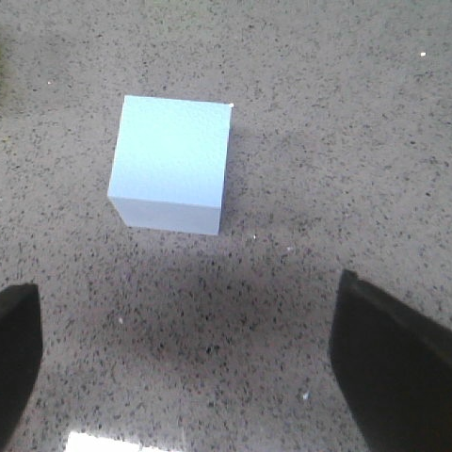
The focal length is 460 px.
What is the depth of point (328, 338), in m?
0.270
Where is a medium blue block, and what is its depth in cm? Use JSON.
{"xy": [168, 174], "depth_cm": 24.1}
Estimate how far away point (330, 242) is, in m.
0.288
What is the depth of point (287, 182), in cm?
30.2
